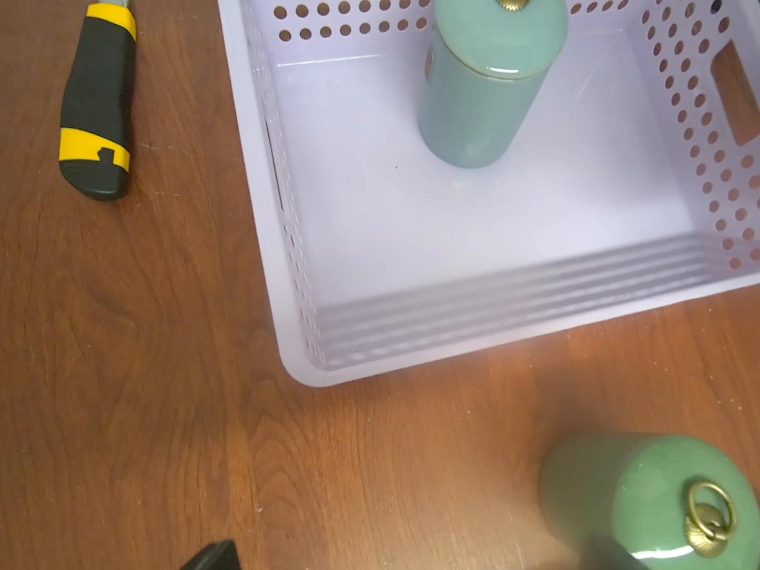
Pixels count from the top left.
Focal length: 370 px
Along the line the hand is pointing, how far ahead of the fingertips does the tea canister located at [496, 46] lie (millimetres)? 193
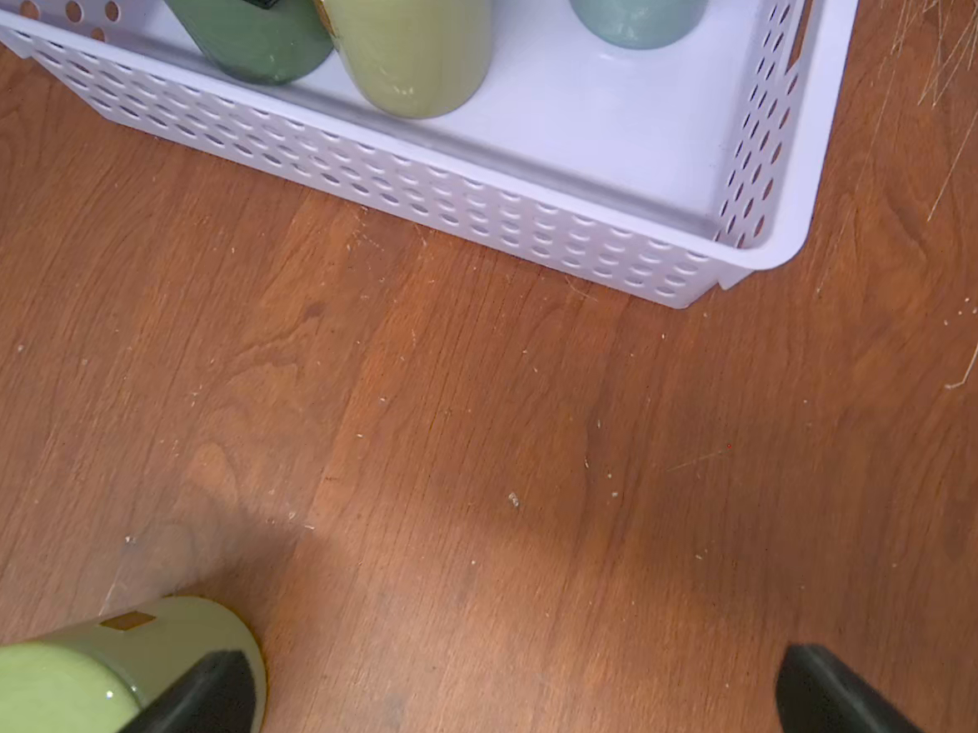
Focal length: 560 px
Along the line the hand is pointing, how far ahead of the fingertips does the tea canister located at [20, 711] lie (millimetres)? 33
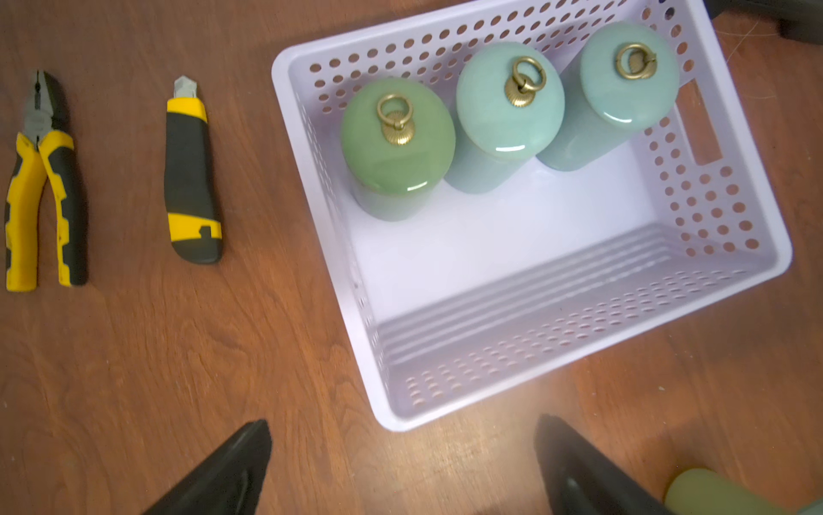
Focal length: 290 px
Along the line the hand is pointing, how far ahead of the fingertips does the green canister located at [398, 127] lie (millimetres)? 140
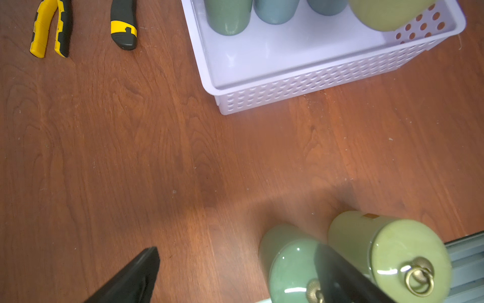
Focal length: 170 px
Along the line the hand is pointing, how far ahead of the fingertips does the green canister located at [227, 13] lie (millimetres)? 258
